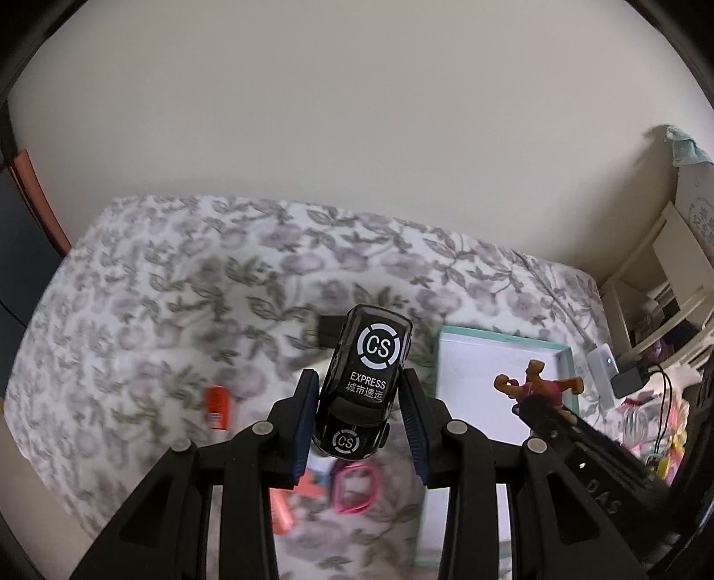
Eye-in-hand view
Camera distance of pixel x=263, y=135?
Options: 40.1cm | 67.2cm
40.1cm
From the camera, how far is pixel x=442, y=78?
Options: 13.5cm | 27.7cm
27.7cm
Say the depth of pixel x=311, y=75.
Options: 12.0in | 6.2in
12.0in
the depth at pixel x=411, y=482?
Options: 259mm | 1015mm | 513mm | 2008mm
259mm
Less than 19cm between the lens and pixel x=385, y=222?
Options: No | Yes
No
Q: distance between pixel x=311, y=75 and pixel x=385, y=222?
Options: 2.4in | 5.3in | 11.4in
11.4in
